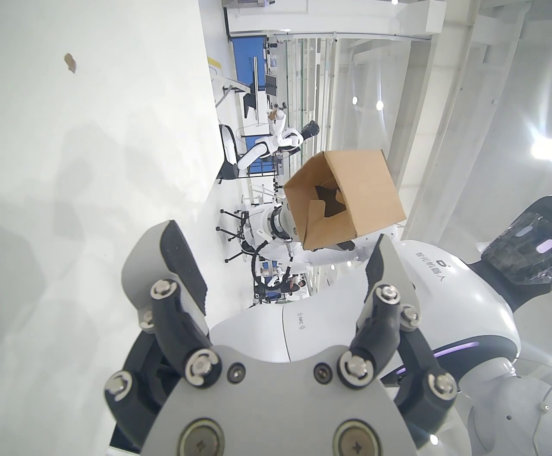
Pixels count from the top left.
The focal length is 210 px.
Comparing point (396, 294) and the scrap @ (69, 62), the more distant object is the scrap @ (69, 62).
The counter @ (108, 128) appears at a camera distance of 0.18 m.
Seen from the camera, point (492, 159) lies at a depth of 3.40 m.
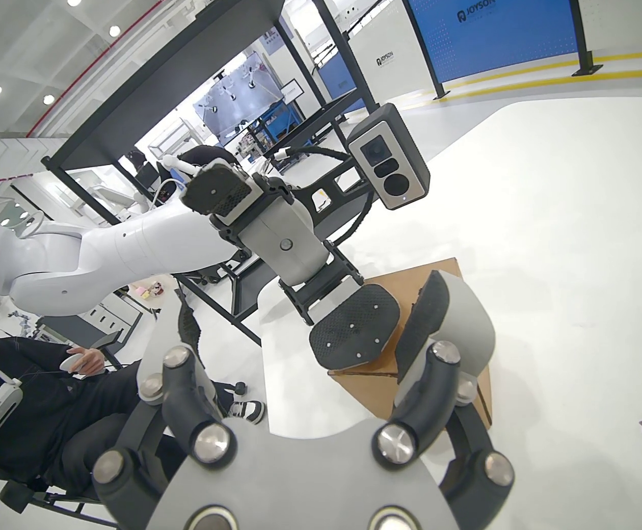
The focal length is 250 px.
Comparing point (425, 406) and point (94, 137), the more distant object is point (94, 137).
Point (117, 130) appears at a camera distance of 0.60 m.
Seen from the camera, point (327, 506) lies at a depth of 0.05 m.
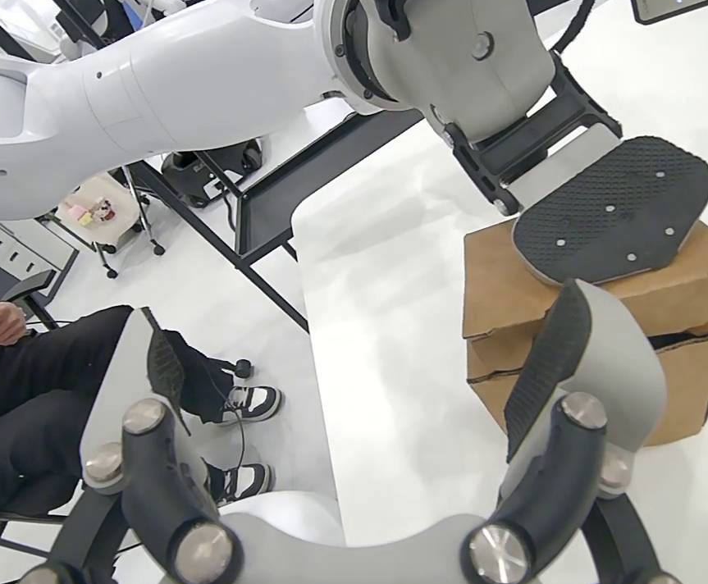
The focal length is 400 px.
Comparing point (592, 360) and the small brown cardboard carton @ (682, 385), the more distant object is the small brown cardboard carton @ (682, 385).
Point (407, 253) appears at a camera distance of 0.32 m.
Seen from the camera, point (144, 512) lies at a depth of 0.07 m.
